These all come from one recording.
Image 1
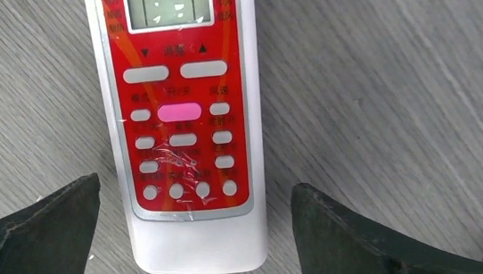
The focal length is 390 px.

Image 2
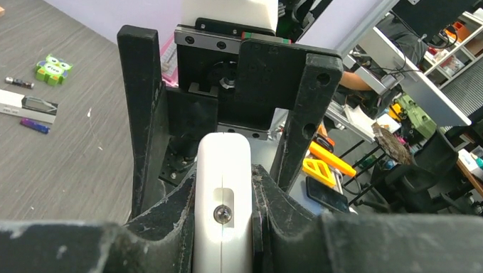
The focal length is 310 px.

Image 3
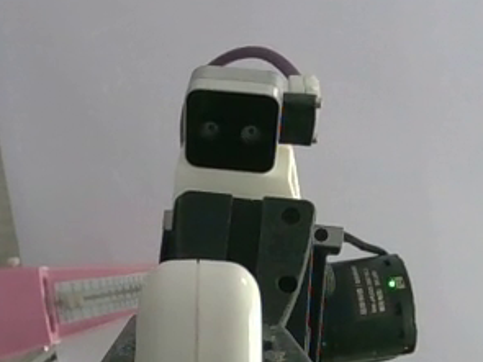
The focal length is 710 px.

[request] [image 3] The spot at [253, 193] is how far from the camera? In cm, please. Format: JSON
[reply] {"result_cm": 32}
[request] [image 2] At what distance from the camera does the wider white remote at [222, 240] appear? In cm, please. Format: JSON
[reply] {"result_cm": 8}
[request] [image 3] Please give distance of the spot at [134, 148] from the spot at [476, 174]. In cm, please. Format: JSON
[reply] {"result_cm": 42}
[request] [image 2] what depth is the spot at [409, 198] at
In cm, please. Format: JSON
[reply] {"result_cm": 266}
